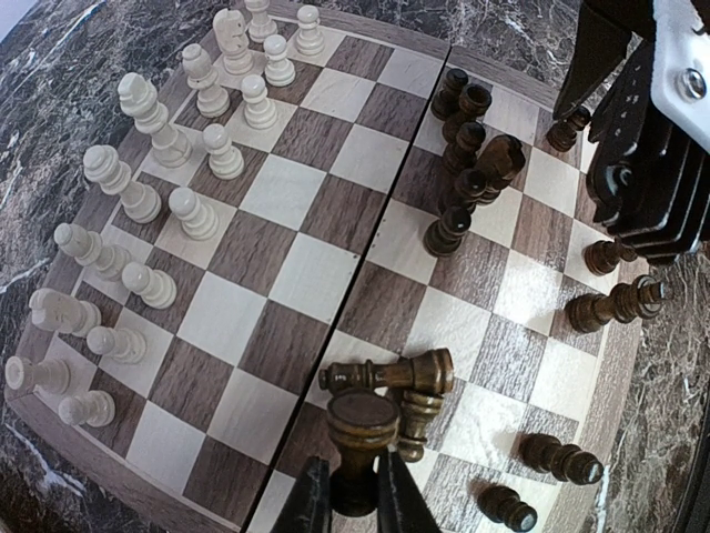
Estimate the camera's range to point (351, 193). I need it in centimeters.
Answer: Close to 16.4 cm.
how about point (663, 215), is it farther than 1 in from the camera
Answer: yes
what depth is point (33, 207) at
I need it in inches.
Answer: Close to 7.5 in.
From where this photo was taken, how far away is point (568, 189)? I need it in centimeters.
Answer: 16.8 cm from the camera.
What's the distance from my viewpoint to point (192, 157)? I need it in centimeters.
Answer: It's roughly 17.0 cm from the lens.
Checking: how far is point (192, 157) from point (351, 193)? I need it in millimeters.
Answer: That's roughly 80 mm.
